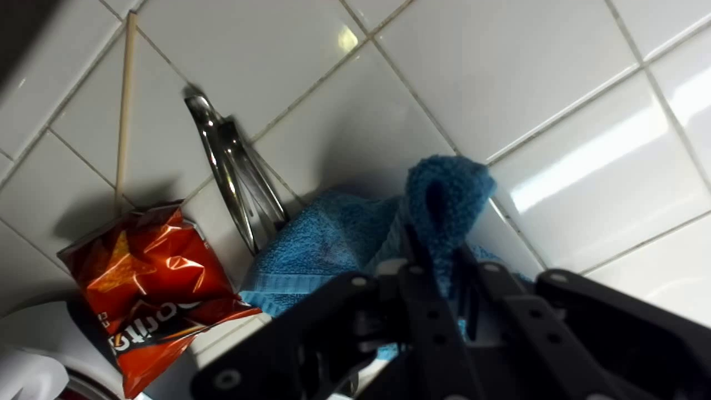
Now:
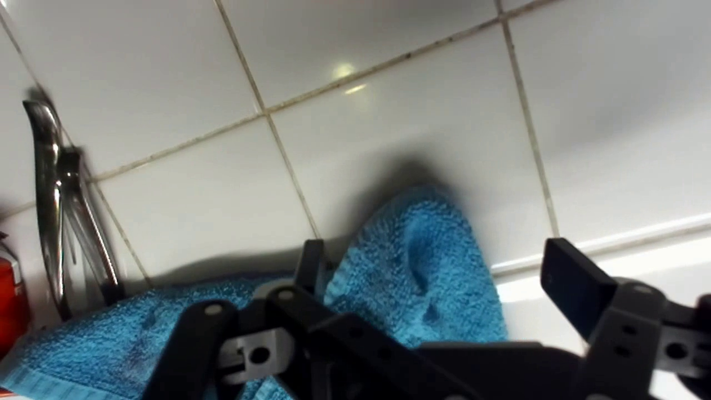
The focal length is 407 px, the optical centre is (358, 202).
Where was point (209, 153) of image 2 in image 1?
[333, 86]
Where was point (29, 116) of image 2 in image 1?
[189, 109]
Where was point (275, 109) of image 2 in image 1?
[376, 30]
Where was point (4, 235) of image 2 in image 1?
[192, 214]
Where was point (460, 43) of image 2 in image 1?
out of view
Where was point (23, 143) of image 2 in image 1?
[188, 134]
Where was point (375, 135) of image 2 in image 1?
[463, 18]
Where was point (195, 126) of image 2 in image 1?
[317, 68]
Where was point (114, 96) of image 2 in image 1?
[249, 68]
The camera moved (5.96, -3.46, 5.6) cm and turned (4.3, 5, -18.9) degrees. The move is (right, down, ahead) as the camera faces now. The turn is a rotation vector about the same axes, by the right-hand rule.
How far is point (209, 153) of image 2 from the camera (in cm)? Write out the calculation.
Same point in image 1: (333, 86)
Lens distortion: small
Without the rotation = (333, 86) rotated by (-4.3, -5, 18.9) degrees = (332, 110)
Shift in x = 332 - 209 = 123 px
Pixels from centre = 332 - 358 = -26 px
Depth = (focal length * move right - pixels from centre * move ahead) / shift = (407 * 5.96 - (-26) * 5.6) / 123 = (2425.72 - (-145.6)) / 123 = 2571.32 / 123 = 20.9 cm
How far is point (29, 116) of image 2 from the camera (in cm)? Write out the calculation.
Same point in image 1: (189, 109)
Lens distortion: small
Without the rotation = (189, 109) rotated by (-4.3, -5, 18.9) degrees = (186, 81)
Shift in x = 186 - 29 = 157 px
Pixels from centre = 186 - 358 = -172 px
Depth = (focal length * move right - pixels from centre * move ahead) / shift = (407 * 5.96 - (-172) * 5.6) / 157 = (2425.72 - (-963.2)) / 157 = 3388.92 / 157 = 21.6 cm
